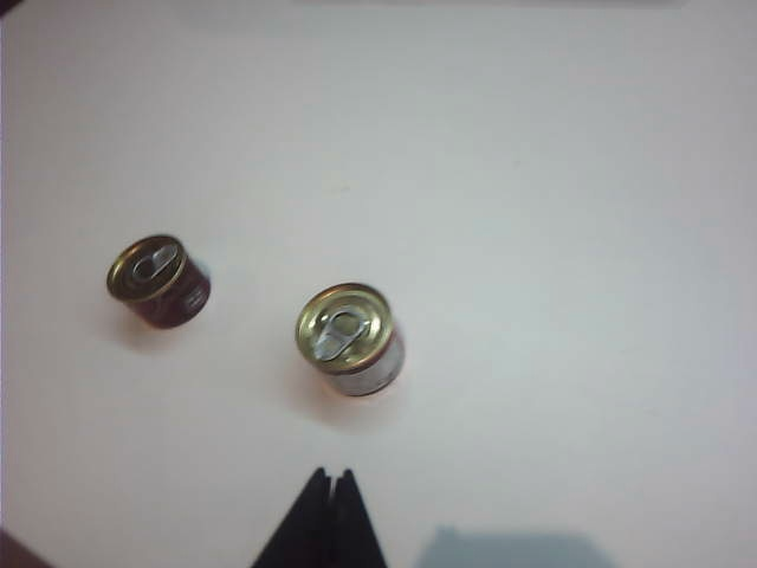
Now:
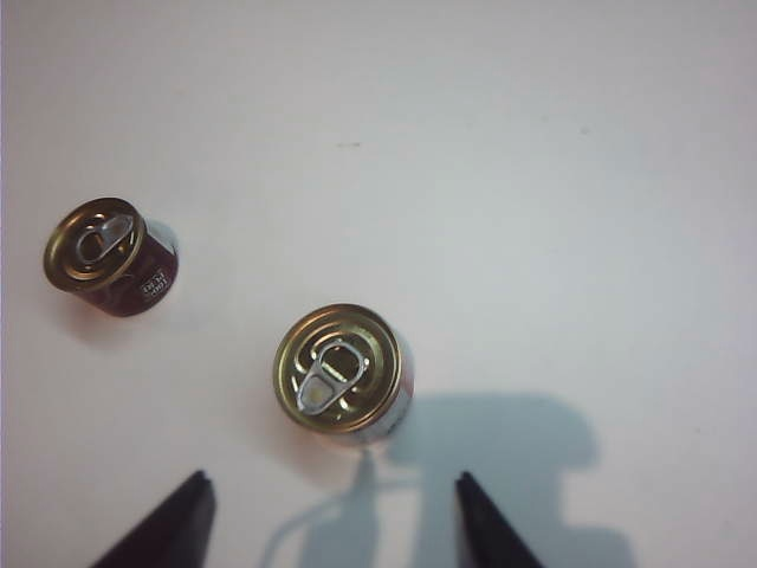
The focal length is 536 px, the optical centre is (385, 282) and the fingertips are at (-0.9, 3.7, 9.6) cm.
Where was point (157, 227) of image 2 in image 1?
[194, 259]
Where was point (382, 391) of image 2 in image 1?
[379, 337]
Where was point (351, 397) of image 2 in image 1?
[356, 345]
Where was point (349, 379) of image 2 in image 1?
[353, 333]
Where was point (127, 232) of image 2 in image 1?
[173, 257]
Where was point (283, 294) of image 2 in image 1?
[299, 297]
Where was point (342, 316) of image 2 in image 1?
[347, 292]
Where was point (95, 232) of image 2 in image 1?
[147, 259]
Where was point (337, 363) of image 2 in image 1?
[344, 324]
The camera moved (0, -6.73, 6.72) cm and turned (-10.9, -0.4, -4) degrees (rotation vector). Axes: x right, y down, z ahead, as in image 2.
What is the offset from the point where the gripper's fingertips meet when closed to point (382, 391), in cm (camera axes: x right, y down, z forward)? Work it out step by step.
Same point in image 1: (379, 337)
Lens distortion: small
Without the rotation = (379, 337) rotated by (10.9, 0.4, 4) degrees = (383, 234)
Shift in y = 234 − 391 = -157 px
Pixels from centre = 234 − 282 = -48 px
Depth = (focal length × move down − pixels from centre × move ahead) ÷ shift = (536 × (-6.73) − (-48) × 6.72) ÷ (-157) = (-3607.28 − (-322.56)) ÷ (-157) = -3284.72 ÷ (-157) = 20.9 cm
Right of the camera = (x − centre x) × depth ÷ focal length = (382 − 385) × 20.9 ÷ 536 = -0.1 cm
Down from the camera = (y − centre y) × depth ÷ focal length = (391 − 282) × 20.9 ÷ 536 = 4.3 cm
From the fingertips = (right, down, depth) − fingertips = (-0.1, 4.3, 20.9) − (-0.9, 3.7, 9.6) = (0.8, 0.6, 11.3) cm
Is that point where the fingertips would close? no
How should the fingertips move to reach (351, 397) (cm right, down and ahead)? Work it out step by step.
Same point in image 1: (356, 345)
Lens distortion: small
Without the rotation = (356, 345) rotated by (10.9, 0.4, 4) degrees = (359, 241)
Shift in y = 241 − 397 = -156 px
Pixels from centre = 241 − 282 = -41 px
Depth = (focal length × move down − pixels from centre × move ahead) ÷ shift = (536 × (-6.73) − (-41) × 6.72) ÷ (-156) = (-3607.28 − (-275.52)) ÷ (-156) = -3331.76 ÷ (-156) = 21.4 cm
Right of the camera = (x − centre x) × depth ÷ focal length = (351 − 385) × 21.4 ÷ 536 = -1.4 cm
Down from the camera = (y − centre y) × depth ÷ focal length = (397 − 282) × 21.4 ÷ 536 = 4.6 cm
From the fingertips = (right, down, depth) − fingertips = (-1.4, 4.6, 21.4) − (-0.9, 3.7, 9.6) = (-0.5, 0.9, 11.8) cm
Is that point where the fingertips would close? no
